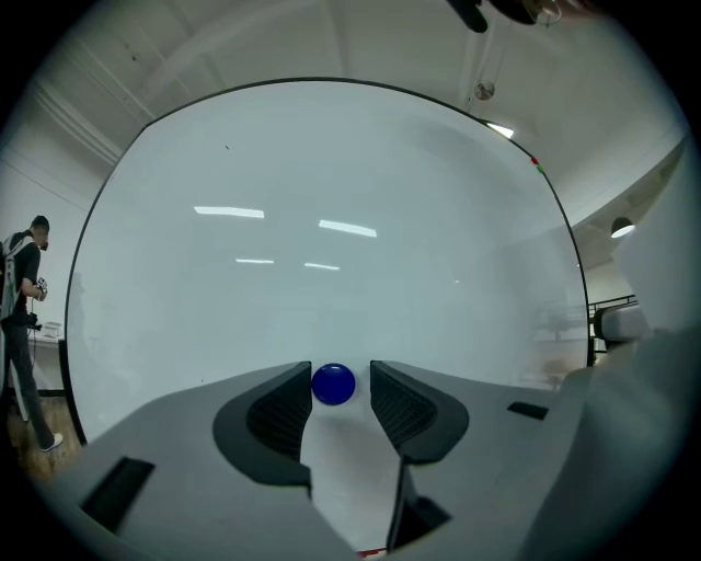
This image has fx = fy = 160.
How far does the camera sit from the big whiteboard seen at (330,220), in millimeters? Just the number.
127
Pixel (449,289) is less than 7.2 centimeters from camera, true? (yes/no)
No
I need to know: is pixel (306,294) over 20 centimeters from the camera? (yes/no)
No
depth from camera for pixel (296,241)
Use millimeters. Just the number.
120
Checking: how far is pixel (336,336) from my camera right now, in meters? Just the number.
0.109
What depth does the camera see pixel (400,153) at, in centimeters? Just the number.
15.7
